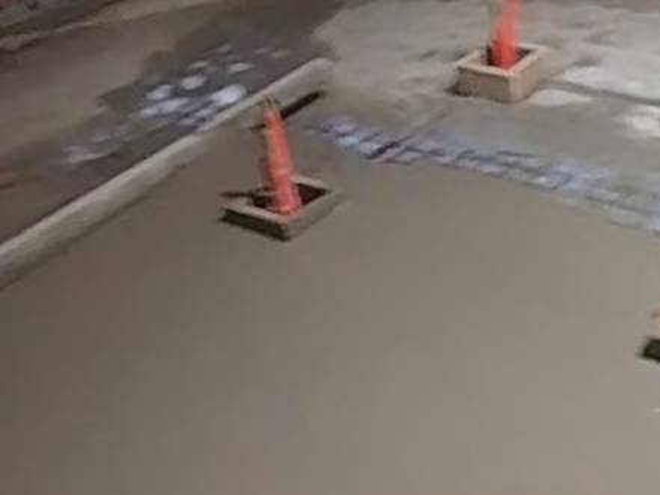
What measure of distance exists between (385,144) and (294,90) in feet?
0.856

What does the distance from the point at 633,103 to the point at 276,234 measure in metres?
0.856

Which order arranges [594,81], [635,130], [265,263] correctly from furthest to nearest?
1. [594,81]
2. [635,130]
3. [265,263]

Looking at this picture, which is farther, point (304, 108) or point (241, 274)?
point (304, 108)

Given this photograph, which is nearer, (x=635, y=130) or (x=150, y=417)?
(x=150, y=417)

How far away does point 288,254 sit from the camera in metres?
1.403

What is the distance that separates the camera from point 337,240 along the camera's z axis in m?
1.431

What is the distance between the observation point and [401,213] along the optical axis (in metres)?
1.455

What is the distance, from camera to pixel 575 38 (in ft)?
6.783

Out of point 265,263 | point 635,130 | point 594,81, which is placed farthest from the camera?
point 594,81

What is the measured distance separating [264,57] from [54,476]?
1050mm

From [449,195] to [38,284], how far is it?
2.245 ft

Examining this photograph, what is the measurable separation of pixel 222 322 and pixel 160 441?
0.220 meters

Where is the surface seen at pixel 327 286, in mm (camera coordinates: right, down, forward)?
(-5, 62, 1432)

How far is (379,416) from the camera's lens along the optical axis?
142.1 centimetres

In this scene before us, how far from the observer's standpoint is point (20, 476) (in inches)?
56.82

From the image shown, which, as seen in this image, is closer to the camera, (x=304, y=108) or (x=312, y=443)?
(x=312, y=443)

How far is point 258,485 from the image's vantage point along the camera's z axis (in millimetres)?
1441

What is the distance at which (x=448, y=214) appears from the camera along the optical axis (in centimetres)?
141.0

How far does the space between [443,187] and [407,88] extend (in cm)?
48.4

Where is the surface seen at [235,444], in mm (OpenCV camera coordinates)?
(-155, 325, 1475)

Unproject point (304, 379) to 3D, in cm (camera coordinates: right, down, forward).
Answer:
(-4.1, 21.6, 146.3)

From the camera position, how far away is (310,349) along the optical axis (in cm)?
144.8
